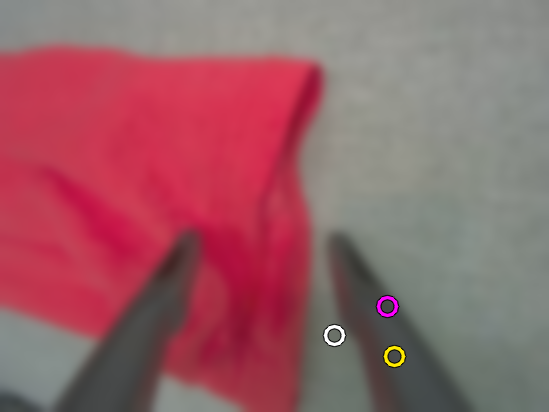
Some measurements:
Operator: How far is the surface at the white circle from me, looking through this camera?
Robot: Close to 4.5 inches.
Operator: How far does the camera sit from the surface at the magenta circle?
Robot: Around 3.0 inches.
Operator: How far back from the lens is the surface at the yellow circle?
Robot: Approximately 2.6 inches.
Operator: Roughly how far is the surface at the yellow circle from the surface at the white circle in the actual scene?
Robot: Best guess: 2.0 inches.
